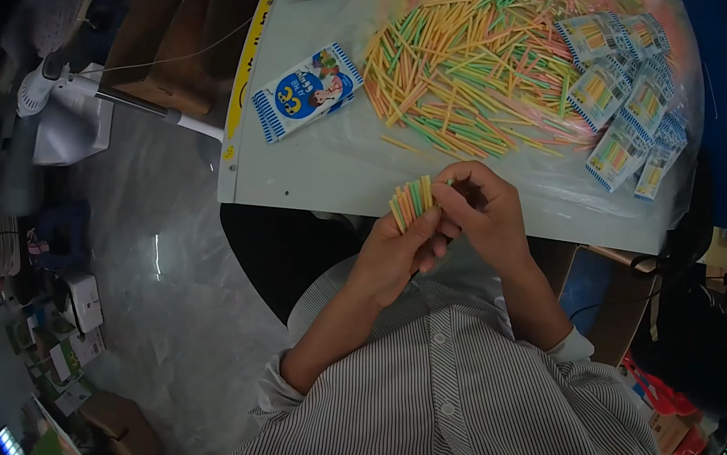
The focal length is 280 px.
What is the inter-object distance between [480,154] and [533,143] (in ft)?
0.239

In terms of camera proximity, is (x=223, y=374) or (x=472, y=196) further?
(x=223, y=374)

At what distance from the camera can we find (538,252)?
0.383 metres

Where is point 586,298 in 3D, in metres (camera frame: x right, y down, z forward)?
(0.608, 0.192, 0.578)

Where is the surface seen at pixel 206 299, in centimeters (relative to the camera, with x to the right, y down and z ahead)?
(-66.9, 29.3, 102.9)

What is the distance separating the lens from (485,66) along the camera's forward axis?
26.4 centimetres

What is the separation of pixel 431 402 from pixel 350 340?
9.8cm

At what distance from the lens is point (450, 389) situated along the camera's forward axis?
0.703 ft

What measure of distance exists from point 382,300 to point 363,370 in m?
0.071

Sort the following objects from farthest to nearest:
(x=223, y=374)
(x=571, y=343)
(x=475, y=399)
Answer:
1. (x=223, y=374)
2. (x=571, y=343)
3. (x=475, y=399)

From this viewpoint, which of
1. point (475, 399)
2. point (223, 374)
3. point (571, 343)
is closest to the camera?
point (475, 399)

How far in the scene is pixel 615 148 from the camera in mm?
252

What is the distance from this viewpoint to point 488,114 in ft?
0.898

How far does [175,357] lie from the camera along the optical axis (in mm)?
1086

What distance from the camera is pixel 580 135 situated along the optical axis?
26.9cm

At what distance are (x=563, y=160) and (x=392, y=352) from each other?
302mm

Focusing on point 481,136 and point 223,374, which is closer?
point 481,136

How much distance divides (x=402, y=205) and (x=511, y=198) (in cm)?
9.3

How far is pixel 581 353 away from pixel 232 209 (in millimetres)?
576

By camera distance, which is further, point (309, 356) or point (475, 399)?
point (309, 356)

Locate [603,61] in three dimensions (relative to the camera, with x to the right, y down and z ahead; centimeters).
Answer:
(30.2, -22.2, 21.4)

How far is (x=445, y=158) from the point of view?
28.6 centimetres

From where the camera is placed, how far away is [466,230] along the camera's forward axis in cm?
22.0
